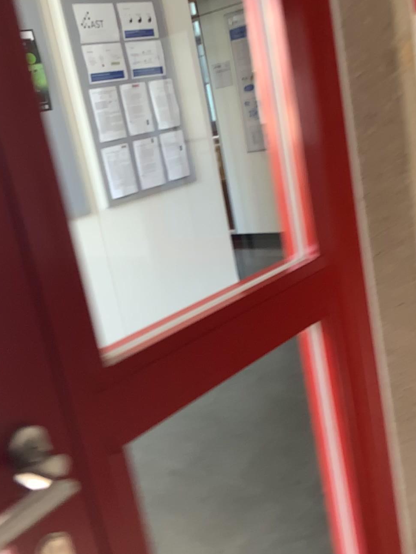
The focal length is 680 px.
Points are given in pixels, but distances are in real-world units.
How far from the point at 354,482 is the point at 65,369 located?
0.63 meters

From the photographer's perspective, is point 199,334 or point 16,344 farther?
point 199,334

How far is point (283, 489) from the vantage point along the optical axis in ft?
7.89

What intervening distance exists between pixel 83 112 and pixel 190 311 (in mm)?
3309

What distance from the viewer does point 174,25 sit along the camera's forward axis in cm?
448

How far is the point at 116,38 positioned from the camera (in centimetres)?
409

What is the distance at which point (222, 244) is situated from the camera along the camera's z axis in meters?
4.99

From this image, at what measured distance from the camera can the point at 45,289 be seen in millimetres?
637

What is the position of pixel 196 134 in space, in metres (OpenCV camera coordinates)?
(-0.08, -0.97, 4.71)

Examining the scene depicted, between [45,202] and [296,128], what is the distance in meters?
0.44

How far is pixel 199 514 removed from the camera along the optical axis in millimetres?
2327

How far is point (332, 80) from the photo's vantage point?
100cm

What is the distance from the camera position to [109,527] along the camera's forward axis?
706 mm

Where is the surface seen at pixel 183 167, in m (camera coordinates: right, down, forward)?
(-0.16, -0.74, 4.61)

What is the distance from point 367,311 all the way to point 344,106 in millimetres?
326

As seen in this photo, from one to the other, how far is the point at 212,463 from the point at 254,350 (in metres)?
1.90

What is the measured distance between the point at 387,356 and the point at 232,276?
388 cm

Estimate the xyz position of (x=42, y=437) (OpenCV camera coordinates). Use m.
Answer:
(-0.15, 0.15, 0.63)

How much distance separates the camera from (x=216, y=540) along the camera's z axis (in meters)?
2.17
